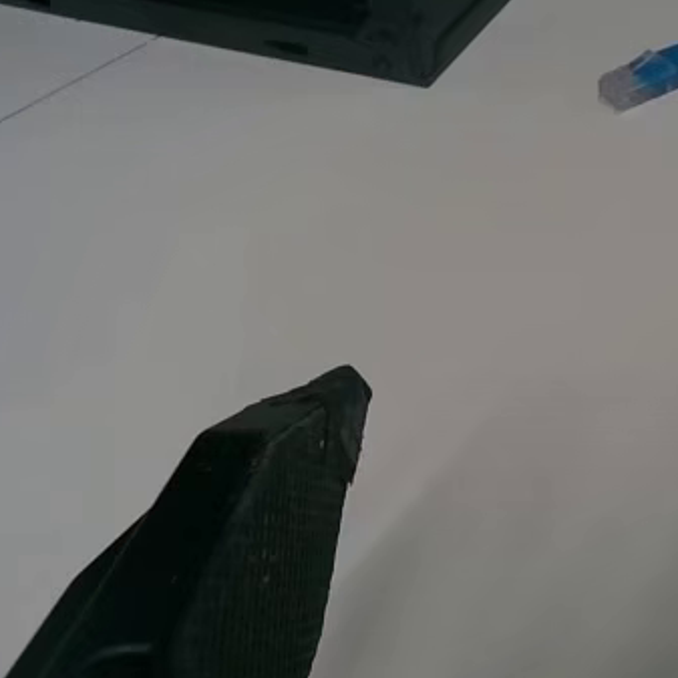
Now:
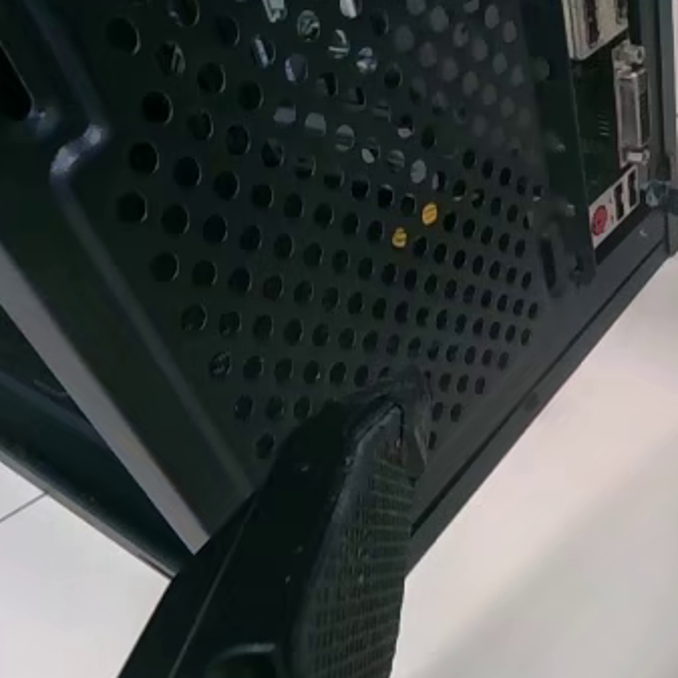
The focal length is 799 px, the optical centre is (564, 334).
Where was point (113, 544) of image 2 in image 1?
[225, 57]
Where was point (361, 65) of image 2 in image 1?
out of view
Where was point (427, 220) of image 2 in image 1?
out of view
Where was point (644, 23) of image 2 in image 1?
out of view
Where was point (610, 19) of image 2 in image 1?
out of view
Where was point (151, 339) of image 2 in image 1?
out of view
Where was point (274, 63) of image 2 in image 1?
out of view
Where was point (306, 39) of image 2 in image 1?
out of view
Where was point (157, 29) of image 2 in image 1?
out of view
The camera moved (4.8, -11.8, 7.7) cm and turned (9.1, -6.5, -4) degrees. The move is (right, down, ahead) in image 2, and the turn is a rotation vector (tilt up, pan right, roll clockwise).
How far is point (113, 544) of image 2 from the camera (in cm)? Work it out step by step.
Same point in image 1: (225, 57)
Lens distortion: small
With the camera's turn undone = (225, 57) rotated by (-9.1, 6.5, 4) degrees = (353, 183)
Shift in y = 183 − 544 = -361 px
Pixels from centre = 183 − 334 = -151 px
Depth = (focal length × move down − pixels from centre × move ahead) / shift = (799 × (-11.8) − (-151) × 7.7) / (-361) = (-9428.2 − (-1162.7)) / (-361) = -8265.5 / (-361) = 22.9 cm
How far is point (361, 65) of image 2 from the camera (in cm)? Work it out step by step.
Same point in image 1: out of view, so can't triangulate
Estimated depth ≈ 15.0 cm
